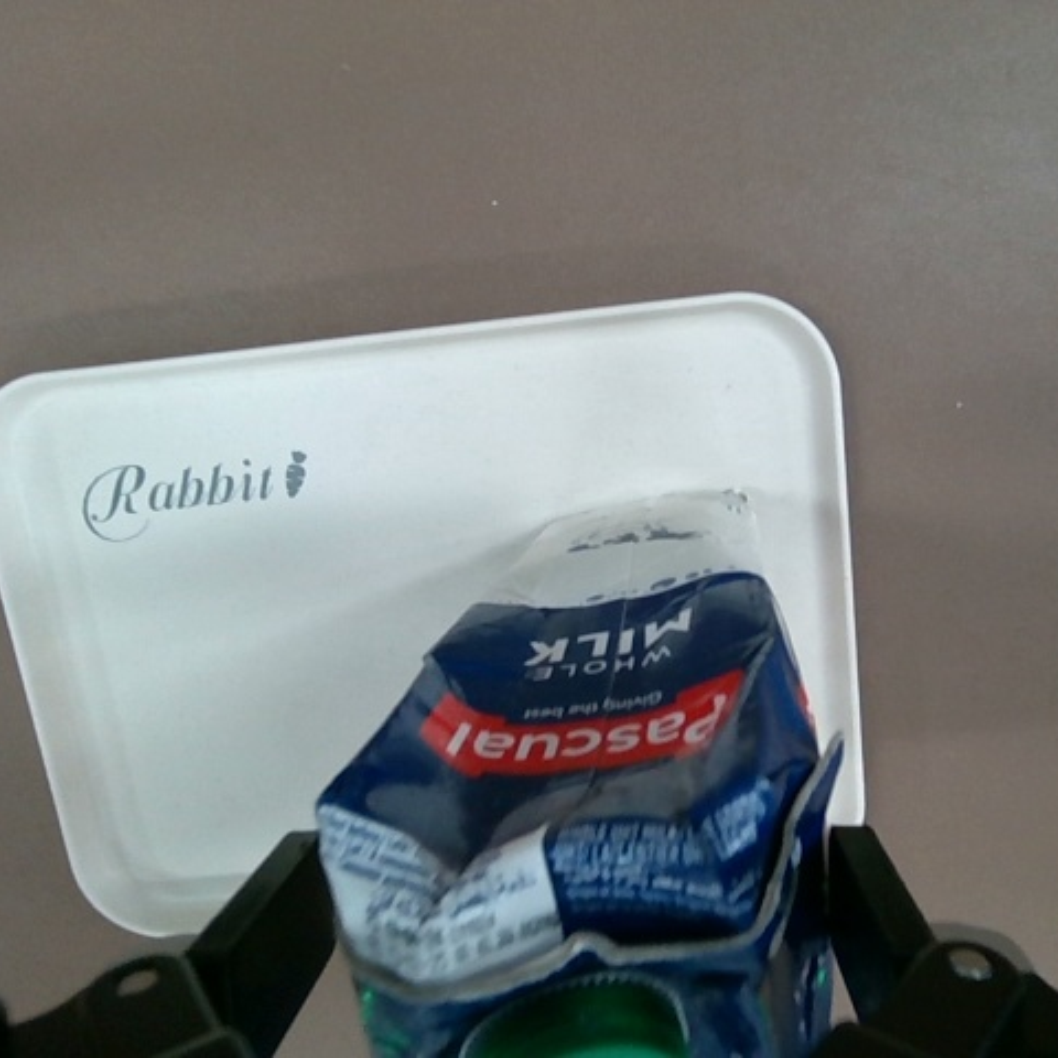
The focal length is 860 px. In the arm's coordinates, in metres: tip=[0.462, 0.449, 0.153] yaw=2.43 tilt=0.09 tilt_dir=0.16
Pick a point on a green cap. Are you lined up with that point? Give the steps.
Green cap: at (596, 1015)
Spot straight below the gripper: (628, 623)
Error right in the image ≈ 0.009 m, after correcting for the viewing angle (in raw pixels, the point is left of the landing spot)
Error up in the image ≈ 0.012 m, after correcting for the viewing angle (in raw pixels, the point is below the landing spot)
Image right, in the arm's axes = (cos(yaw), sin(yaw)) = (cos(2.43), sin(2.43)) = (-0.757, 0.653)
Image up, in the arm's axes = (-sin(yaw), cos(yaw)) = (-0.653, -0.757)
Move = error right × image right + error up × image up = 0.009 × (-0.757, 0.653) + 0.012 × (-0.653, -0.757) = (-0.015, -0.003) m
Target = tip + move = (0.462, 0.449) + (-0.015, -0.003) = (0.447, 0.446) m
Length of the move = √((-0.015)² + (-0.003)²) = 0.015 m
Lined up (within 0.02 m)? 0.015 < 0.02, so yes
